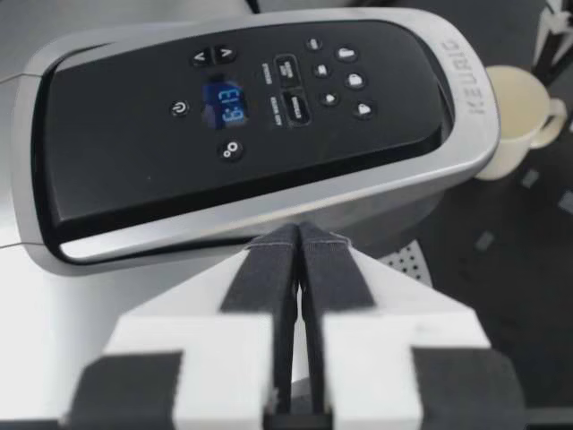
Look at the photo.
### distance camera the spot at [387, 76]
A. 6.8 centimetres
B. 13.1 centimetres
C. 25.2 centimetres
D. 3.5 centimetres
C

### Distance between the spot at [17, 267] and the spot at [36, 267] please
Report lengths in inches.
0.3 inches.

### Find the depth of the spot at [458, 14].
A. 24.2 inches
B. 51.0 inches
A

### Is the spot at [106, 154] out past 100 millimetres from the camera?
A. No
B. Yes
B

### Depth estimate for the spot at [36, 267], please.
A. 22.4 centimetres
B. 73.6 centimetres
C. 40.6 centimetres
A

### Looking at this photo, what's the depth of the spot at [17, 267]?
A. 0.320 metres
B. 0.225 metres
B

